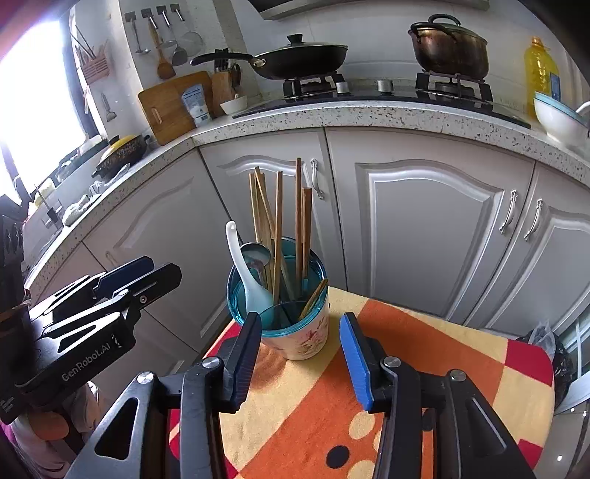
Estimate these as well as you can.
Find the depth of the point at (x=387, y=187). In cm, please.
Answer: 44.3cm
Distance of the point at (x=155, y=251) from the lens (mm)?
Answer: 610mm
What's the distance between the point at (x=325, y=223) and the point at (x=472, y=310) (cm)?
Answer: 53.9cm
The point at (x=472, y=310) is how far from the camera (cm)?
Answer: 53.8cm
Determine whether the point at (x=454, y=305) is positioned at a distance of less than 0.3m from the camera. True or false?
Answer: false
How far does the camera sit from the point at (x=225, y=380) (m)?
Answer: 0.070m
